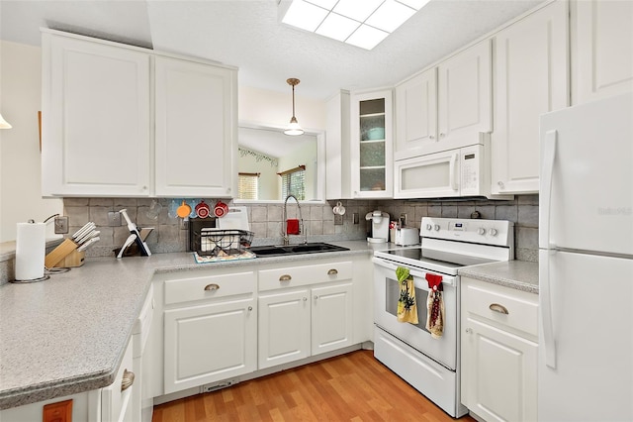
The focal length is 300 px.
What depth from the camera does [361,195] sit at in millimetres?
2742

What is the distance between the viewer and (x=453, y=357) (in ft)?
5.71

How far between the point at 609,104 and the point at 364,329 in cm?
207

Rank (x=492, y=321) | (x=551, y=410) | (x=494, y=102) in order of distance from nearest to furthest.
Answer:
(x=551, y=410) → (x=492, y=321) → (x=494, y=102)

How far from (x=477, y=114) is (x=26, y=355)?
232 cm

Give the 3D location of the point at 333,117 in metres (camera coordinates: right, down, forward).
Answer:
(0.17, -0.89, 2.88)

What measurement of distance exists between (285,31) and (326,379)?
7.56 feet

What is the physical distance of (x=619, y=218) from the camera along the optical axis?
102 centimetres

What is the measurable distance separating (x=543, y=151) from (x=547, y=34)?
0.80m

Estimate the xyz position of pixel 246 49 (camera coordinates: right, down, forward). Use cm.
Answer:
(-47, -108, 202)

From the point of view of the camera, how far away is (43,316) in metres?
0.97

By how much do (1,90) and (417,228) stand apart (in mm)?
3236

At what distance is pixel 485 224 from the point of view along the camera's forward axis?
6.82ft

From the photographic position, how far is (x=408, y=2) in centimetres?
155

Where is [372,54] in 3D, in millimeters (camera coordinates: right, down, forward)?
(390, -1086, 2102)

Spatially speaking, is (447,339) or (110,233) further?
(110,233)

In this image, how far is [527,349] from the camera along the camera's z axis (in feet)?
4.60

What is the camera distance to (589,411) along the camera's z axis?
3.66ft

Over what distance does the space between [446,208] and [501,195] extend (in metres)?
0.64

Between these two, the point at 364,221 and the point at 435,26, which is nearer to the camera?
the point at 435,26

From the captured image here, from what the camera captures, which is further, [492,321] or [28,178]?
[28,178]

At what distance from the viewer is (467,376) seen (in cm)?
169

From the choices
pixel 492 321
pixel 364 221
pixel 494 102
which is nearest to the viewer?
pixel 492 321
